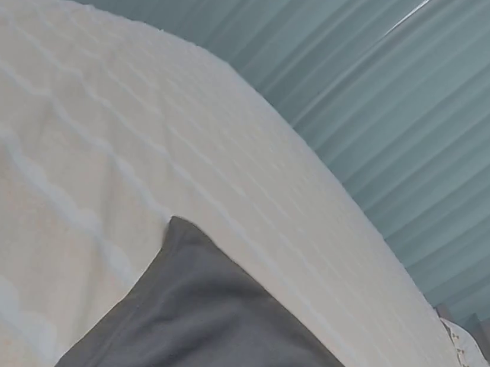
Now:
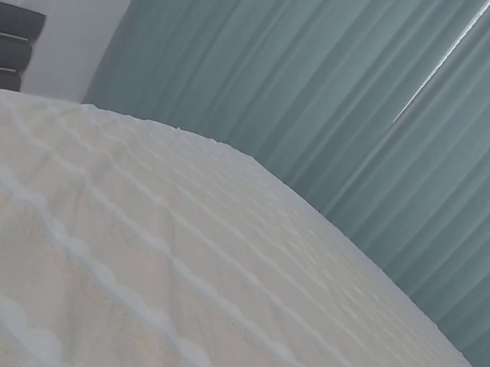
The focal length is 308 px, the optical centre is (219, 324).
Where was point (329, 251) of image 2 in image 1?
[287, 149]
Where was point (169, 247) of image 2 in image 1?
[163, 115]
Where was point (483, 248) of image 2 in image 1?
[438, 177]
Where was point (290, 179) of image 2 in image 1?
[264, 88]
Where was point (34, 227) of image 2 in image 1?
[78, 89]
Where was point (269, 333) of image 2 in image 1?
[229, 178]
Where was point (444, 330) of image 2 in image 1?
[392, 246]
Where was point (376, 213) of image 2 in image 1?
[342, 130]
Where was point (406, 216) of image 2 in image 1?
[369, 137]
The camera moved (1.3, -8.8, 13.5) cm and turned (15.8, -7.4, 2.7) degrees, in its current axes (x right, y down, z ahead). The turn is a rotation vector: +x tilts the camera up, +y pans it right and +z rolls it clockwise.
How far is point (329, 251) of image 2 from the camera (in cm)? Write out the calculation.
Match in image 1: (287, 149)
Lens distortion: too large to triangulate
Estimated depth ≈ 63.9 cm
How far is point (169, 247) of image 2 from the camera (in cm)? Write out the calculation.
Match in image 1: (163, 115)
Lens distortion: too large to triangulate
Estimated depth ≈ 27.4 cm
